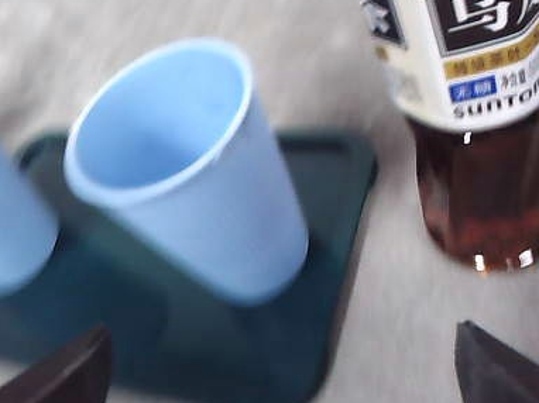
Query: Would the dark tray located at column 186, row 345 get closer to the centre if the camera's view shifted right? Return JSON.
Result: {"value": "no"}
Query: If the gripper must move toward the blue cup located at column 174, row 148, should it shift left or right in the camera image? Return JSON.
Result: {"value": "left"}
Query: Is the blue cup closer to the right or left edge of the photo? Return JSON.
Result: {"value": "left"}
